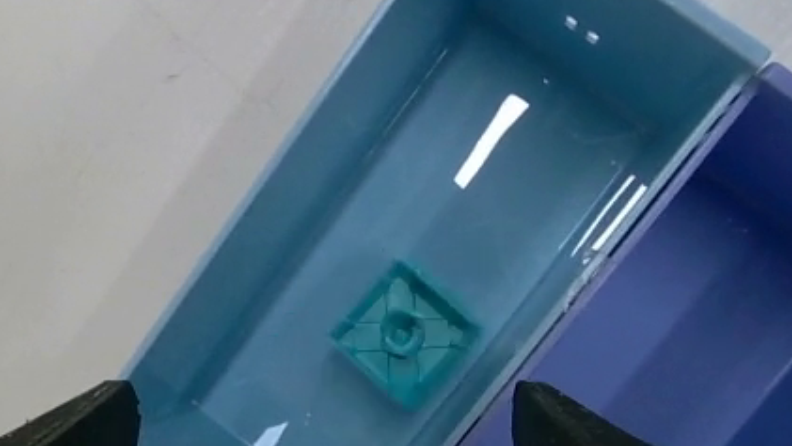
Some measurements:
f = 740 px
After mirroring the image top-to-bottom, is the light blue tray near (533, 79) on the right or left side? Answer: right
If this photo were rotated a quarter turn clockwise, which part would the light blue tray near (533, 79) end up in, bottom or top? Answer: bottom
